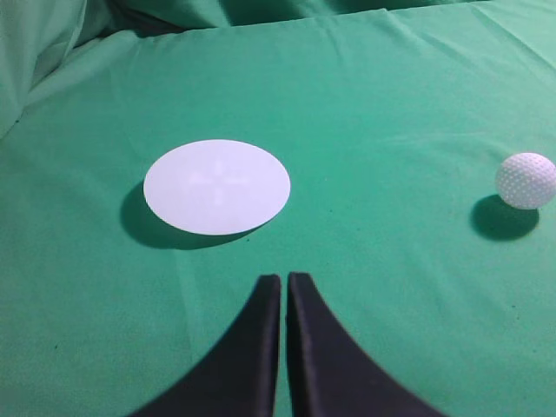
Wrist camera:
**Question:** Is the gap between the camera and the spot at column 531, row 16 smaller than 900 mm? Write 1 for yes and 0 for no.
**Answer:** 1

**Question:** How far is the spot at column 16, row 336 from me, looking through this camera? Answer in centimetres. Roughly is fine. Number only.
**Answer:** 26

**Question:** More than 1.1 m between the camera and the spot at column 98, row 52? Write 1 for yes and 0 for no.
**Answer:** 0

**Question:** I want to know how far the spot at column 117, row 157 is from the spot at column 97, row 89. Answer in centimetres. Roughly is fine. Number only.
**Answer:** 16

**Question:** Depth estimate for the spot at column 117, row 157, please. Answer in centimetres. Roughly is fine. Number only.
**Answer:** 41

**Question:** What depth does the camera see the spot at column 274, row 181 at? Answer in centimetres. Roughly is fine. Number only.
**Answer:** 36

